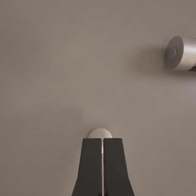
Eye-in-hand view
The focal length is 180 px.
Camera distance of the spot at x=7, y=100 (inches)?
around 6.5 inches
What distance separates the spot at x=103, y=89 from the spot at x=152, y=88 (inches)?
around 2.1 inches
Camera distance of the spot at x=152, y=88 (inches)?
around 7.5 inches
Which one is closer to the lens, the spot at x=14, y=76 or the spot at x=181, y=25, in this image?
the spot at x=14, y=76
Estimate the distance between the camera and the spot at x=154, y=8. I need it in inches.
around 7.8 inches
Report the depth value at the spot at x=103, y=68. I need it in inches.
around 7.2 inches
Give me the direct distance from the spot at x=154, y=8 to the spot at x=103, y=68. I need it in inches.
around 3.5 inches
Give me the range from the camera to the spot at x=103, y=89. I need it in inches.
around 7.1 inches
